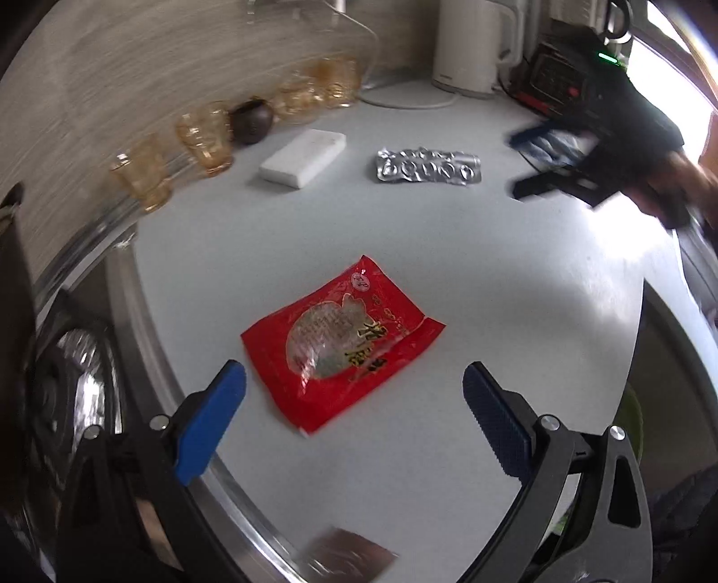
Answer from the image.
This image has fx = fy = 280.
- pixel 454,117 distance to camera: 374 millimetres
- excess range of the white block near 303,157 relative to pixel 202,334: 86 millimetres
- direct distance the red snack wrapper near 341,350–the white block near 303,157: 222 millimetres
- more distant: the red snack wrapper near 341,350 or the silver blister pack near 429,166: the silver blister pack
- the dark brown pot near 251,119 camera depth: 310 millimetres
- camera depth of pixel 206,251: 241 millimetres
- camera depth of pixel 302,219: 252 millimetres
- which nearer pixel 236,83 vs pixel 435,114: pixel 236,83
